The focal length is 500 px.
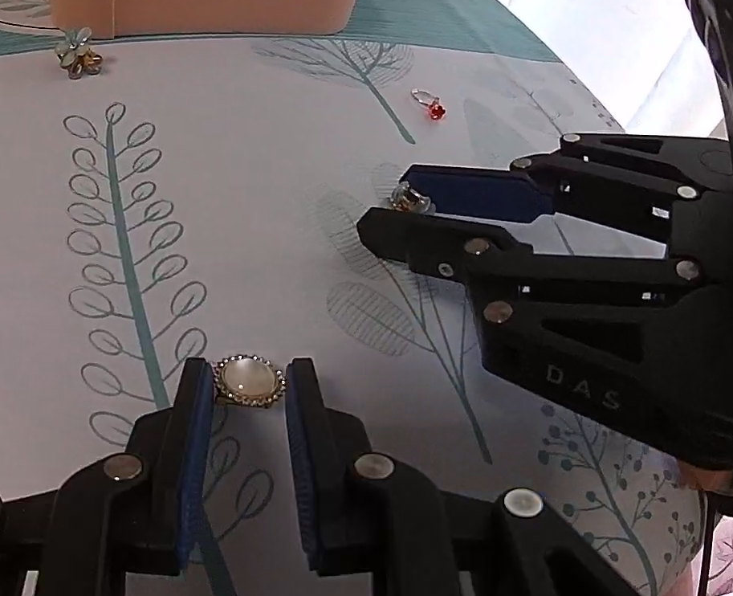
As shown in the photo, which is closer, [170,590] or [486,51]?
[170,590]

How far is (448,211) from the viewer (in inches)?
7.51

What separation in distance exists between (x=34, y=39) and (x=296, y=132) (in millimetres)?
139

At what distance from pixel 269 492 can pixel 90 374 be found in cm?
5.9

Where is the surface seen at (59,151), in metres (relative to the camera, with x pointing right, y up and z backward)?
(-0.110, 0.052, -0.149)

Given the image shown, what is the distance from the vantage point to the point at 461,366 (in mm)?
166

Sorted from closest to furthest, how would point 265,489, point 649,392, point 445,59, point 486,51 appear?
point 649,392 < point 265,489 < point 445,59 < point 486,51

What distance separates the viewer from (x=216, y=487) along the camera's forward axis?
0.12 metres

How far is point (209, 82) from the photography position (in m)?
0.19

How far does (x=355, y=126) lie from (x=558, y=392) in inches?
5.72

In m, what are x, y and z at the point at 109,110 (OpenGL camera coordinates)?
(-0.100, 0.074, -0.167)

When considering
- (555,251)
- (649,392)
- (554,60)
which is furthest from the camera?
(554,60)

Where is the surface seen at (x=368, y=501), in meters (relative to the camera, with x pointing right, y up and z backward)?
(0.002, -0.033, -0.076)

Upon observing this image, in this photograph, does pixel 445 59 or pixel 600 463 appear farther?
pixel 445 59

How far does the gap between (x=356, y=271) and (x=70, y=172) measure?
0.11 meters

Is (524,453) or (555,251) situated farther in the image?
(555,251)

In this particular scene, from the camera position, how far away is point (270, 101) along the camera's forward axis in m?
0.20

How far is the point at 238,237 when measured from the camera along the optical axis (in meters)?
0.16

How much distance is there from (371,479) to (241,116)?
6.33 inches

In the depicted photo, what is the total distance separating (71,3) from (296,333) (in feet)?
0.60

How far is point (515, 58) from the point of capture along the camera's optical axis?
1.029 feet

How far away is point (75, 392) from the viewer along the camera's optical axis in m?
0.12

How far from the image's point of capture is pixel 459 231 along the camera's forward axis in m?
0.15
